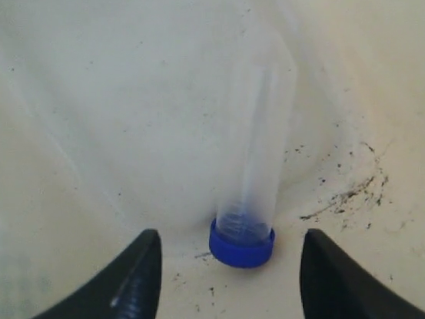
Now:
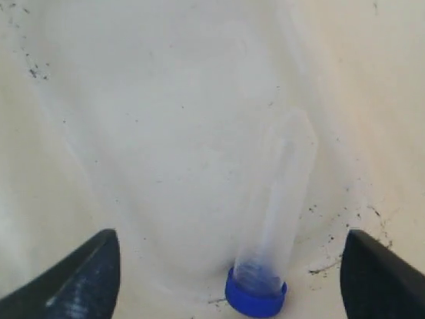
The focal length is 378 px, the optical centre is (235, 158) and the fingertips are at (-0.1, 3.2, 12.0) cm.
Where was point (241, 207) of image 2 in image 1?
[218, 153]
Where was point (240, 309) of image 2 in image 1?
[226, 261]
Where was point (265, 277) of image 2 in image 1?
[250, 226]
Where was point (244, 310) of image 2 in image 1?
[231, 262]
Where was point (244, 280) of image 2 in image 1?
[229, 231]
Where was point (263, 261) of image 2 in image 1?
[246, 209]
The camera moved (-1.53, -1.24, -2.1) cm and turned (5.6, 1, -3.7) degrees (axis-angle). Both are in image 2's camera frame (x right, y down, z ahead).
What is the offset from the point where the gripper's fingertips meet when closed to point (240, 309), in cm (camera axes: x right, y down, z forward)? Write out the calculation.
In image 1: (226, 261)
Lens distortion: small
With the camera's turn undone = (226, 261) rotated by (-5.6, -1, 3.7) degrees = (211, 301)
Shift in x = 211 − 240 = -29 px
Pixels from centre = 211 − 235 = -24 px
Depth = (focal length × move right − pixels from centre × move ahead) ÷ shift = (378 × (-1.53) − (-24) × (-2.1)) ÷ (-29) = (-578.34 − 50.4) ÷ (-29) = -628.74 ÷ (-29) = 21.7 cm
Right of the camera = (x − centre x) × depth ÷ focal length = (240 − 235) × 21.7 ÷ 378 = 0.3 cm
Down from the camera = (y − centre y) × depth ÷ focal length = (309 − 158) × 21.7 ÷ 378 = 8.7 cm
Offset = (right, down, depth) − fingertips = (0.3, 8.7, 21.7) − (-0.1, 3.2, 12.0) = (0.4, 5.5, 9.7) cm
Would the fingertips close on that exact spot? no
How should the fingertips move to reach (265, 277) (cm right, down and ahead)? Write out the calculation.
In image 1: (250, 226)
Lens distortion: small
With the camera's turn undone = (250, 226) rotated by (-5.6, -1, 3.7) degrees = (238, 266)
Shift in x = 238 − 265 = -27 px
Pixels from centre = 238 − 235 = 3 px
Depth = (focal length × move right − pixels from centre × move ahead) ÷ shift = (378 × (-1.53) − 3 × (-2.1)) ÷ (-27) = (-578.34 − (-6.3)) ÷ (-27) = -572.04 ÷ (-27) = 21.2 cm
Right of the camera = (x − centre x) × depth ÷ focal length = (265 − 235) × 21.2 ÷ 378 = 1.7 cm
Down from the camera = (y − centre y) × depth ÷ focal length = (277 − 158) × 21.2 ÷ 378 = 6.7 cm
Offset = (right, down, depth) − fingertips = (1.7, 6.7, 21.2) − (-0.1, 3.2, 12.0) = (1.8, 3.5, 9.2) cm
Would the fingertips close on that exact spot? no
